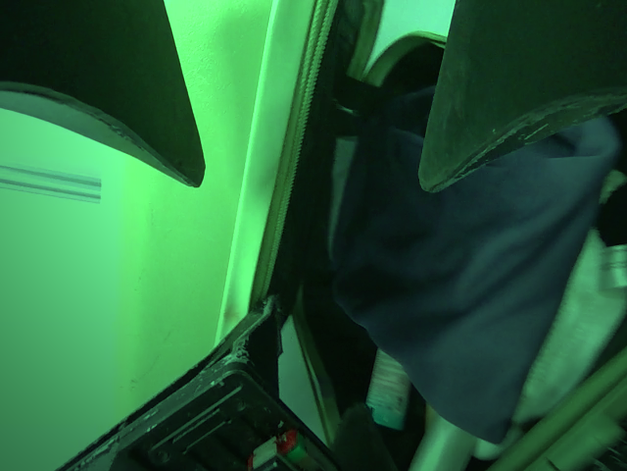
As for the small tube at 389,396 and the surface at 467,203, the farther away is the small tube at 389,396.
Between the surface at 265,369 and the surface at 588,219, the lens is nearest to the surface at 265,369.
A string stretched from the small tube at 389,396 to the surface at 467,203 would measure 0.26m.
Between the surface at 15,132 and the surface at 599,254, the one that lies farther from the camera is the surface at 15,132.
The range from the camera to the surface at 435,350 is 0.30m.
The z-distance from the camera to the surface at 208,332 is 0.23m.
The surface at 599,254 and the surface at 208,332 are 0.25m apart.
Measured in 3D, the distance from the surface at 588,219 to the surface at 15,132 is 0.68m.
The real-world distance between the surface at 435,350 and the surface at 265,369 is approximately 0.20m.
